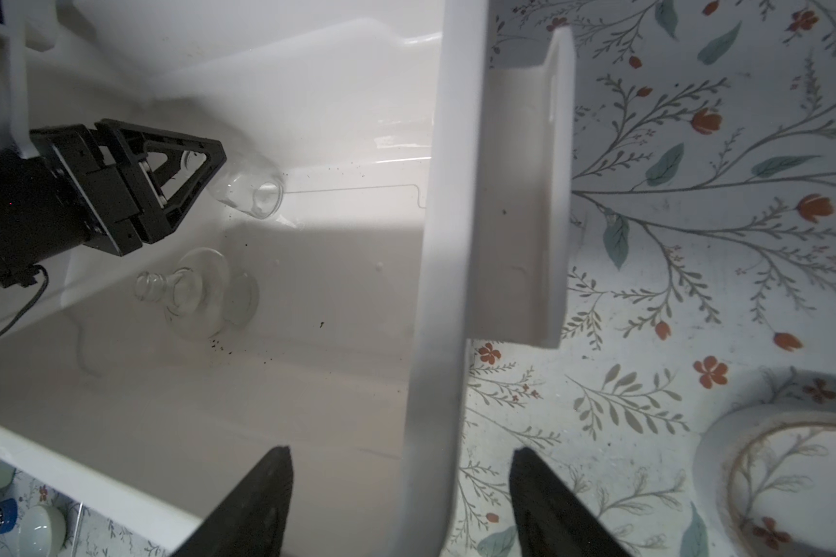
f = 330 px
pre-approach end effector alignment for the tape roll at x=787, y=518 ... Right: 20.5cm, down: 9.5cm.
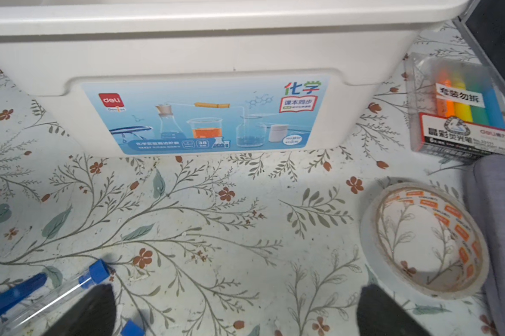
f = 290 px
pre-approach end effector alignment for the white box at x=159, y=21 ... Left: 3.9cm, up: 6.9cm.
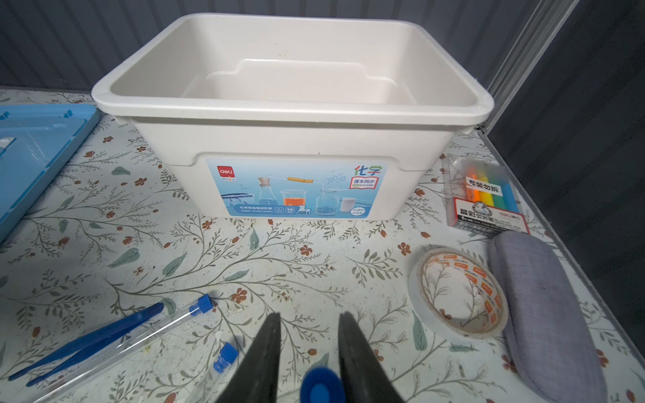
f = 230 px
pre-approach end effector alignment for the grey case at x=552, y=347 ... Right: 21.5cm, down: 11.4cm.
